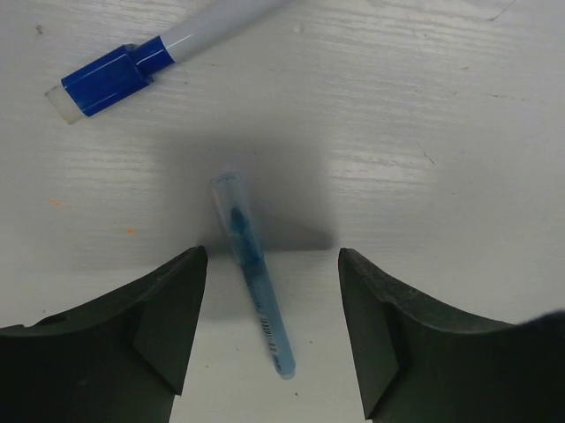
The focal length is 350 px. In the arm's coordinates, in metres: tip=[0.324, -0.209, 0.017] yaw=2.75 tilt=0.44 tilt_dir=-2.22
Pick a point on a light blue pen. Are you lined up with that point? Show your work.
Light blue pen: pixel (230, 202)
Where the gripper would land: (270, 248)
Gap right in the image ≈ -0.016 m
Gap up in the image ≈ 0.025 m
Image right, in the arm's axes = (cos(yaw), sin(yaw)) = (cos(2.75), sin(2.75)) = (-0.924, 0.382)
Image up, in the arm's axes = (-sin(yaw), cos(yaw)) = (-0.382, -0.924)
Move = gap right · image right + gap up · image up = -0.016 · (-0.924, 0.382) + 0.025 · (-0.382, -0.924) = (0.005, -0.029) m
New position = tip + move = (0.324, -0.209) + (0.005, -0.029) = (0.329, -0.238) m
Distance to move = √(0.005² + (-0.029)²) = 0.029 m
Lined up (within 0.02 m)? 0.029 ≥ 0.02, so no
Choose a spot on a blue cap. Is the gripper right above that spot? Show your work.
Blue cap: pixel (116, 75)
Where the gripper would land: (270, 248)
Gap right in the image ≈ -0.046 m
Gap up in the image ≈ 0.074 m
Image right, in the arm's axes = (cos(yaw), sin(yaw)) = (cos(2.75), sin(2.75)) = (-0.924, 0.382)
Image up, in the arm's axes = (-sin(yaw), cos(yaw)) = (-0.382, -0.924)
Move = gap right · image right + gap up · image up = -0.046 · (-0.924, 0.382) + 0.074 · (-0.382, -0.924) = (0.014, -0.086) m
New position = tip + move = (0.324, -0.209) + (0.014, -0.086) = (0.338, -0.295) m
Distance to move = √(0.014² + (-0.086)²) = 0.087 m
Lined up (within 0.02 m)? 0.087 ≥ 0.02, so no
